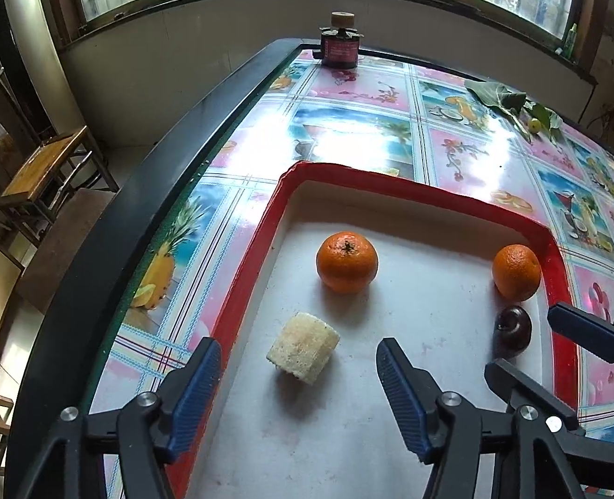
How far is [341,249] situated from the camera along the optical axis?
0.492 feet

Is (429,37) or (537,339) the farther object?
(429,37)

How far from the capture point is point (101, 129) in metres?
1.355

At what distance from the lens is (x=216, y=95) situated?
0.314 meters

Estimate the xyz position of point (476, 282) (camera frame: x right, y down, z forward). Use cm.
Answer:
(11.4, 2.0, 16.8)

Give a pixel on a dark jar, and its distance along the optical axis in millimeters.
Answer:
(340, 47), 348 millimeters

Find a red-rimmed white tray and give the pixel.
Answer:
(560, 278)

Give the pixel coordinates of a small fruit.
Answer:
[533,126]

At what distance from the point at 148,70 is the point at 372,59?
1260mm

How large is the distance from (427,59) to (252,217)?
19.60 inches

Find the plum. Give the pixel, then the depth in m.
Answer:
(512, 330), 0.127 m

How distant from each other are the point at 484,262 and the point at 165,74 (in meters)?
1.522

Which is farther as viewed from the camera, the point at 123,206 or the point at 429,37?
the point at 429,37

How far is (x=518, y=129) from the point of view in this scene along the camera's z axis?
30.5 cm

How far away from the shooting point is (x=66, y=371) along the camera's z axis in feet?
0.418

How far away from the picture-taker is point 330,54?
0.362m

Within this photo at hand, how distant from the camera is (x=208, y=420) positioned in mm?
119

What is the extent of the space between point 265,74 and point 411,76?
22.3 centimetres

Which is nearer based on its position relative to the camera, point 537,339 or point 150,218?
point 537,339

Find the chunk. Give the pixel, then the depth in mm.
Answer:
[303,348], 123 mm

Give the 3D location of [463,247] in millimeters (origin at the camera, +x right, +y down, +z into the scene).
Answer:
(111, -3, 184)

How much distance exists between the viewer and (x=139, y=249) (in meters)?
0.184
